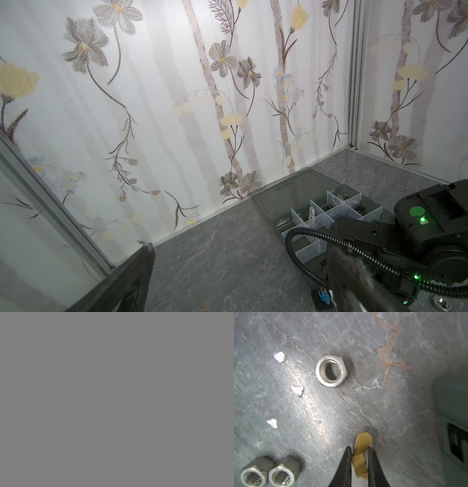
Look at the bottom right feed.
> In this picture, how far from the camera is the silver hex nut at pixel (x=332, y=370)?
about 9.1 cm
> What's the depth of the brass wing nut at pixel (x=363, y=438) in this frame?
about 9.2 cm
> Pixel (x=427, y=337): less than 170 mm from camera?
yes
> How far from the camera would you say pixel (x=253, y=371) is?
about 9.5 cm
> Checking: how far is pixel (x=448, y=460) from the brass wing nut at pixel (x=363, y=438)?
about 8.6 cm
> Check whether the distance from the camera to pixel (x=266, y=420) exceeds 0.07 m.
yes
